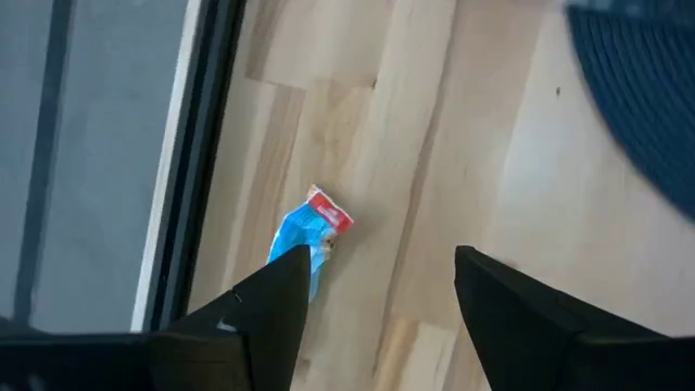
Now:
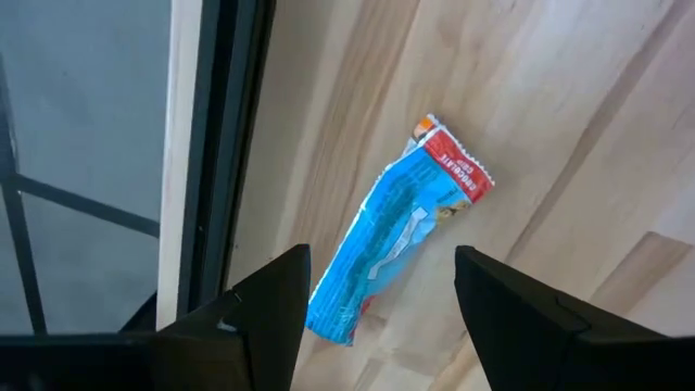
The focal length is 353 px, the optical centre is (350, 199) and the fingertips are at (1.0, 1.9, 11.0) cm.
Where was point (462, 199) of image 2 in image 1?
[330, 231]
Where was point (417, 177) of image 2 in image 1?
[303, 220]
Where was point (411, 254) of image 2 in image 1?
[313, 285]
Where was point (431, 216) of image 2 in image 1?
[319, 252]
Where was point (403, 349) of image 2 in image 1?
out of view
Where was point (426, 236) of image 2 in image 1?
[318, 269]
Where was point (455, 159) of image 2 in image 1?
[326, 207]
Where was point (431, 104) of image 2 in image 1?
[314, 179]
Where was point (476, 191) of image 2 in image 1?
[338, 225]
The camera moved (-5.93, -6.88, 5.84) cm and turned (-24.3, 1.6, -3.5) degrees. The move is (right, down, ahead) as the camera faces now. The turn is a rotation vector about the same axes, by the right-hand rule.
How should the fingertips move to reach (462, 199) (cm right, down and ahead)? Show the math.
In image 1: (330, 231)
Lens distortion: small
Corrected for the turn = (330, 231) rotated by (24.3, -1.6, 3.5) degrees = (321, 75)
Shift in x = 321 - 462 = -141 px
Pixels from centre = 321 - 350 = -29 px
Depth = (focal length · move right - pixels from centre · move ahead) / shift = (353 · (-5.93) - (-29) · 5.84) / (-141) = (-2093.29 - (-169.36)) / (-141) = -1923.93 / (-141) = 13.6 cm
Right of the camera = (x - centre x) · depth / focal length = (462 - 350) · 13.6 / 353 = 4.3 cm
Down from the camera = (y - centre y) · depth / focal length = (199 - 199) · 13.6 / 353 = 0.0 cm
From the fingertips = (right, down, depth) - fingertips = (4.3, 0.0, 13.6) - (1.0, 1.9, 11.0) = (3.3, -1.9, 2.6) cm
Would the fingertips close on that exact spot? no
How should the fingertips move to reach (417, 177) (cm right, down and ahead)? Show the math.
In image 1: (303, 220)
Lens distortion: small
Corrected for the turn = (303, 220) rotated by (24.3, -1.6, 3.5) degrees = (293, 60)
Shift in x = 293 - 417 = -124 px
Pixels from centre = 293 - 350 = -57 px
Depth = (focal length · move right - pixels from centre · move ahead) / shift = (353 · (-5.93) - (-57) · 5.84) / (-124) = (-2093.29 - (-332.88)) / (-124) = -1760.41 / (-124) = 14.2 cm
Right of the camera = (x - centre x) · depth / focal length = (417 - 350) · 14.2 / 353 = 2.7 cm
Down from the camera = (y - centre y) · depth / focal length = (177 - 199) · 14.2 / 353 = -0.9 cm
From the fingertips = (right, down, depth) - fingertips = (2.7, -0.9, 14.2) - (1.0, 1.9, 11.0) = (1.7, -2.8, 3.2) cm
Would the fingertips close on that exact spot? no
